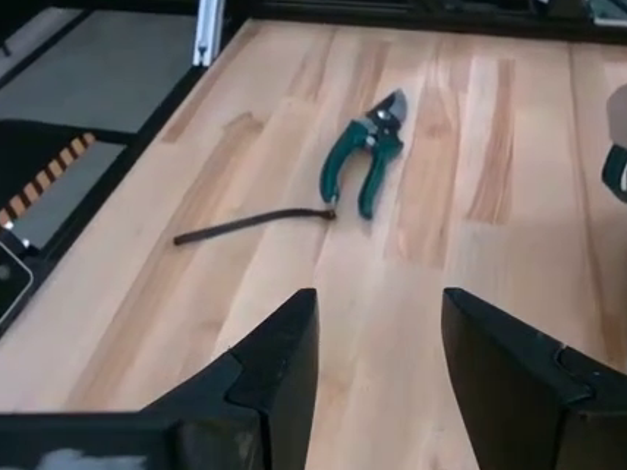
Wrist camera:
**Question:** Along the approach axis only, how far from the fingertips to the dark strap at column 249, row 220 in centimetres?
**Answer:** around 24.9 cm

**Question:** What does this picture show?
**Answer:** A black gripper is held over a light wooden tabletop on which lie a pair of green-handled pruners and a thin dark strip.

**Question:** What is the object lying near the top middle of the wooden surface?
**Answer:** Pruning shears

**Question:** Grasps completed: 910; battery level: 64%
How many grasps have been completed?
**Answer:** 910 grasps have been completed.

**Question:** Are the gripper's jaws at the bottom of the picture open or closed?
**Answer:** Open

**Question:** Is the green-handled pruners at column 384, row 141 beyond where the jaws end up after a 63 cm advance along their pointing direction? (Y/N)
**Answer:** N

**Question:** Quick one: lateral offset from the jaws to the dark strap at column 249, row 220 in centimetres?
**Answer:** left 8.4 cm

